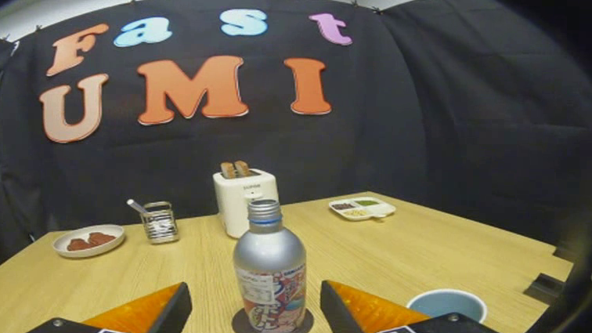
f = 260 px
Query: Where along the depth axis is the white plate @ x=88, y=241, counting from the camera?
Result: 44.3 cm
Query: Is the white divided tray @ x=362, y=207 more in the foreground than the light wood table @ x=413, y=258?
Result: nope
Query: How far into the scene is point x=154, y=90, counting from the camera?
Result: 64.8 cm
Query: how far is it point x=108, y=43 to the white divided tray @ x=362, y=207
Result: 96.3 cm
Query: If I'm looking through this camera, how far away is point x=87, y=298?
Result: 23.0 cm
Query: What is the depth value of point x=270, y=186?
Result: 50.7 cm
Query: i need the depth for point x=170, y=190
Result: 68.5 cm
